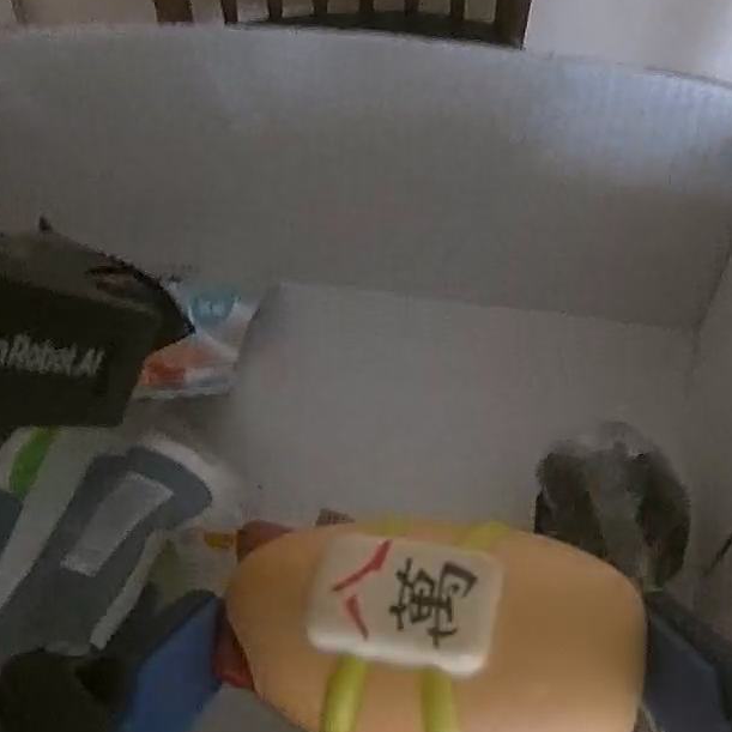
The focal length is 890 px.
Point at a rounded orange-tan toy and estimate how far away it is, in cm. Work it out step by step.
Pixel: (461, 659)
Opposite edges: (243, 648), (642, 668)
Span in pixels = sqrt((642 - 243)^2 + (668 - 648)^2) = 400 px
True span ≈ 5.6 cm
Depth = focal length * true span / span in pixels = 890 * 5.6 / 400 = 12.5 cm
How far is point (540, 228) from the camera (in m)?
0.29
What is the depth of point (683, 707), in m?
0.11
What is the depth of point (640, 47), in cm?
105.2
